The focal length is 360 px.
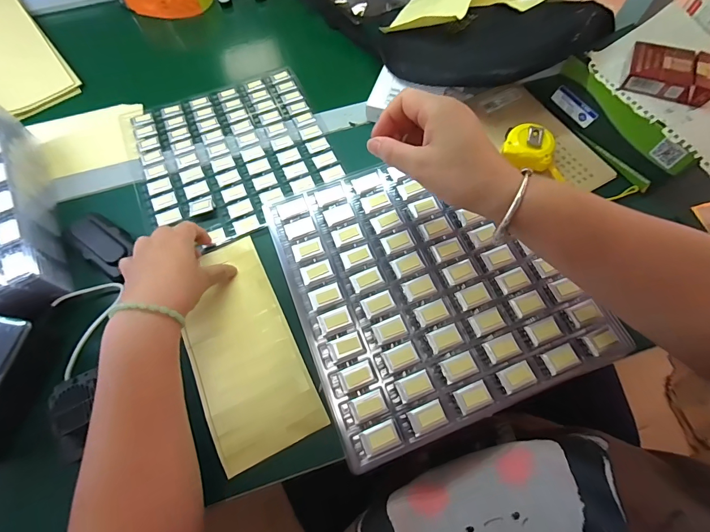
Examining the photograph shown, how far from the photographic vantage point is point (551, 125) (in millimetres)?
505

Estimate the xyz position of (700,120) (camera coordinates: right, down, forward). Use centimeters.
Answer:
(38.2, -16.1, 39.9)

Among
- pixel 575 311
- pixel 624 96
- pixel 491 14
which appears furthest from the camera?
pixel 491 14

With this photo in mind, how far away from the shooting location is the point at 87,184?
19.80 inches

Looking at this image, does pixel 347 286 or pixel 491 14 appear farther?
pixel 491 14

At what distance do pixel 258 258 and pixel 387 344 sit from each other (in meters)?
0.20

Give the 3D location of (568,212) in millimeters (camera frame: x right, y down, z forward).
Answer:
(150, -38, 254)

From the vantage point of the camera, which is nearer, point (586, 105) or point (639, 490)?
point (639, 490)

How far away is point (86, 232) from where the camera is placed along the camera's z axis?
1.389 ft

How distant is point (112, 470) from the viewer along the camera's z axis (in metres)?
0.26

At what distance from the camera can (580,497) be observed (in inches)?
9.91

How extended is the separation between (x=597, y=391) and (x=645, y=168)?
373 mm

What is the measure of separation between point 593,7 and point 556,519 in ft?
1.83

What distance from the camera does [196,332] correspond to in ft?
1.31

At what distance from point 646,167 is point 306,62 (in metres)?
0.56

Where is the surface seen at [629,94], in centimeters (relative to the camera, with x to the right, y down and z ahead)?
(31.9, -20.0, 41.9)

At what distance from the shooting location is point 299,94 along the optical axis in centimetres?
53.6

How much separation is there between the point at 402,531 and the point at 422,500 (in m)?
0.03

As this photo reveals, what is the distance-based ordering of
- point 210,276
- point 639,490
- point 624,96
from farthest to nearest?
point 624,96 → point 210,276 → point 639,490

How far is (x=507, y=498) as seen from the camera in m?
0.28

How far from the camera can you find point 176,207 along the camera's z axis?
0.46 m

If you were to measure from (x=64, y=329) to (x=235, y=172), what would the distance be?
26.6 centimetres

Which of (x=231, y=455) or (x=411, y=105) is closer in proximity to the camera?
(x=411, y=105)
